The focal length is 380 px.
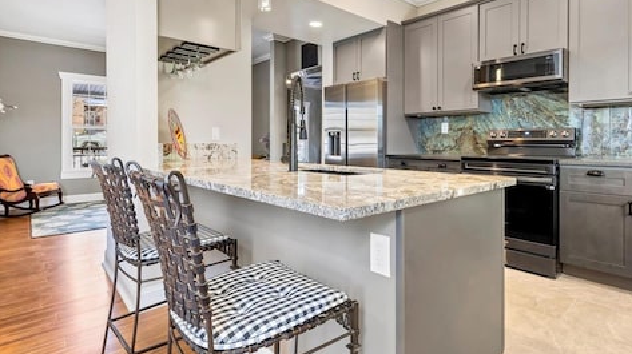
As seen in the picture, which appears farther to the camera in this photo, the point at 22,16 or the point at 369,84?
the point at 22,16

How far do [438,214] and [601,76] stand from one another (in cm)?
255

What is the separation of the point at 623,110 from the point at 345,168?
247 cm

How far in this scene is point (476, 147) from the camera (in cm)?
397

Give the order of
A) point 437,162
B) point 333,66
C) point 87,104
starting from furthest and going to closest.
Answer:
point 87,104, point 333,66, point 437,162

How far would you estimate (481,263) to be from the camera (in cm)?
148

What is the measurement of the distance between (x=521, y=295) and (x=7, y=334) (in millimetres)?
3196

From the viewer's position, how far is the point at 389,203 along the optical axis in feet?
3.31

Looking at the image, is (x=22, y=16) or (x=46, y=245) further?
(x=22, y=16)

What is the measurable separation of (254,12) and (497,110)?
102 inches

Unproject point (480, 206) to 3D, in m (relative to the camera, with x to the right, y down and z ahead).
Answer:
(0.65, 0.12, 1.47)

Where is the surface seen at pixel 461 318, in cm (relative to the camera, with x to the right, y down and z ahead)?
(54, 52, 139)

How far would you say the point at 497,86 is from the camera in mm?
3367

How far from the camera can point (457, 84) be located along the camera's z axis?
12.4 ft

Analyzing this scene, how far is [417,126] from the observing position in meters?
4.52

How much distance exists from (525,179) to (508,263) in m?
0.76

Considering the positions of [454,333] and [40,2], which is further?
[40,2]

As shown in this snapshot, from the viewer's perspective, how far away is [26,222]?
5418 millimetres

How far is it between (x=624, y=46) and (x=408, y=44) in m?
2.06

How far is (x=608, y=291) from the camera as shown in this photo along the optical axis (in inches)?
104

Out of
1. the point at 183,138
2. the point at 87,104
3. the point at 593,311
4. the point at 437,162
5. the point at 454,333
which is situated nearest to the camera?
the point at 454,333

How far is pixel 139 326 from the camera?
2.38 meters

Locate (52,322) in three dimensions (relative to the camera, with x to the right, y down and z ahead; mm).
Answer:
(-1581, 874, 2455)
